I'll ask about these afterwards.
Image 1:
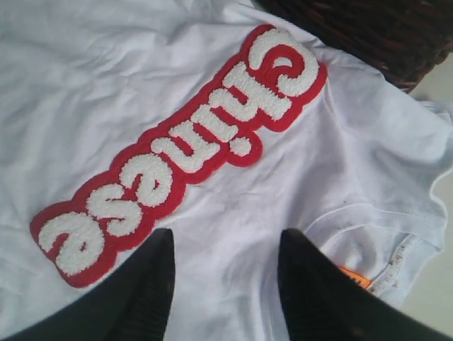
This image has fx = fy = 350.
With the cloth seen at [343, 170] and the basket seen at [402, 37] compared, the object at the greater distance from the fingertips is the basket.
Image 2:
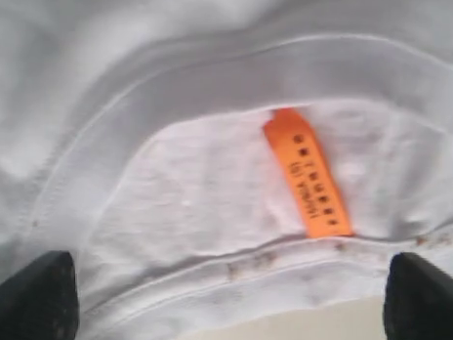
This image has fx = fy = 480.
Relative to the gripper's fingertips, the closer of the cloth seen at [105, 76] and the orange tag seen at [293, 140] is the orange tag.
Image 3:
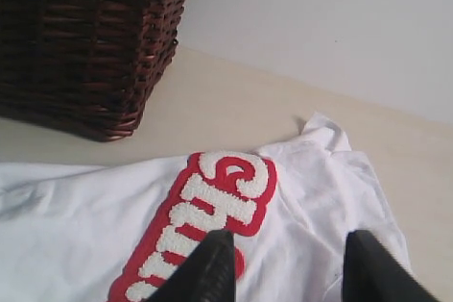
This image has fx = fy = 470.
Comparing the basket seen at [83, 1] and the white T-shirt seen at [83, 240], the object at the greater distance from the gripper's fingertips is the basket.
